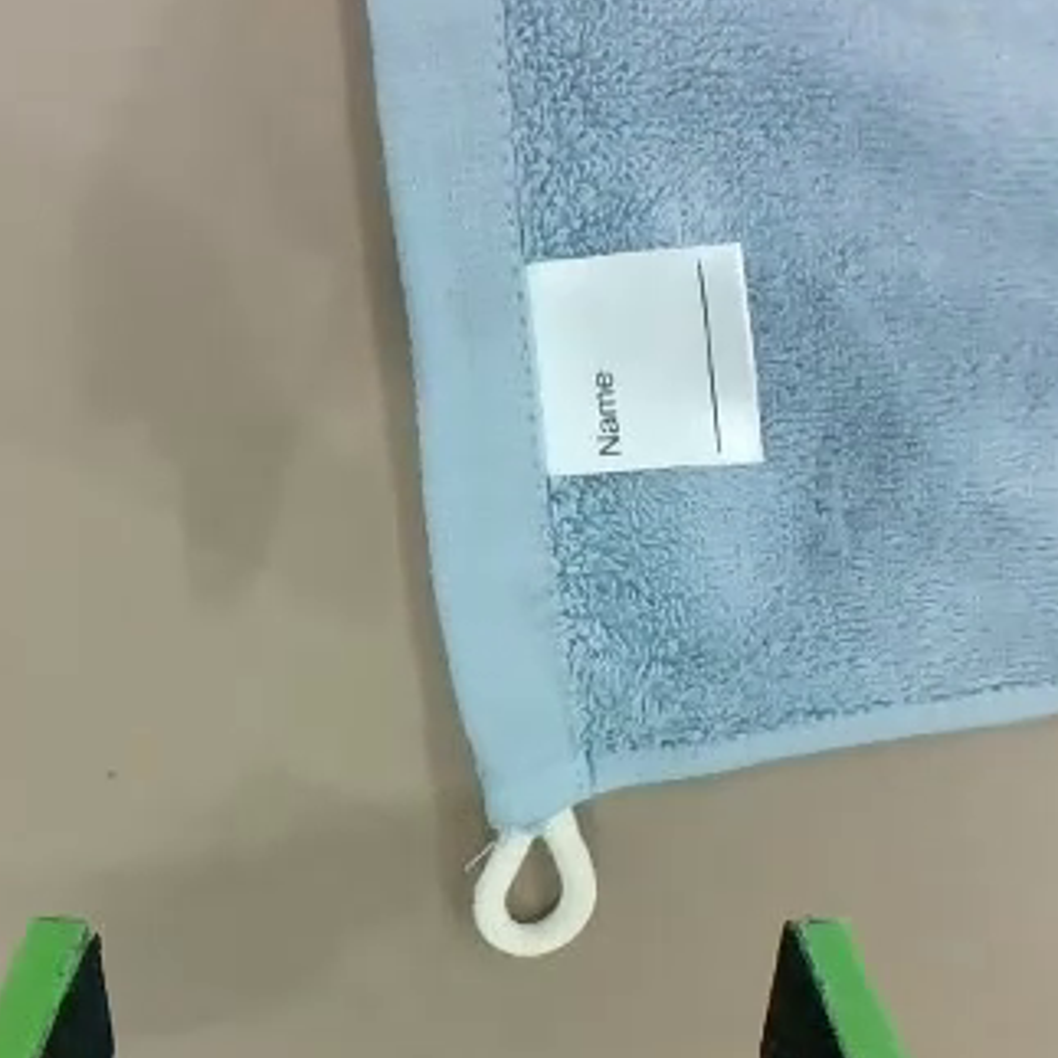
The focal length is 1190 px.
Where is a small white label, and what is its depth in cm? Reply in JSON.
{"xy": [643, 352], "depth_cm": 17.0}
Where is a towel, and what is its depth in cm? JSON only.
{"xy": [1036, 139], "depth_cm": 15.9}
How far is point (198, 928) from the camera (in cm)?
20.5
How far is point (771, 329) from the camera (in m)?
0.17
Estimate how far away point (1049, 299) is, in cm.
16.9
